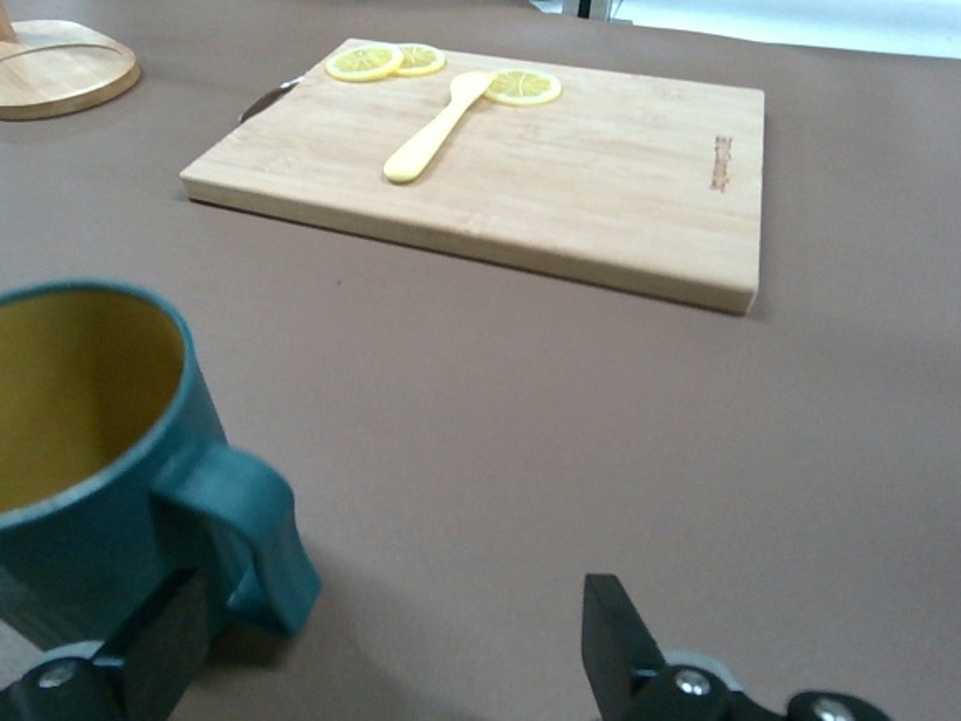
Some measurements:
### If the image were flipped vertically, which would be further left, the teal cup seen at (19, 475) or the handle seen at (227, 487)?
the teal cup

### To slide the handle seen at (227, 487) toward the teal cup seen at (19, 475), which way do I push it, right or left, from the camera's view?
left

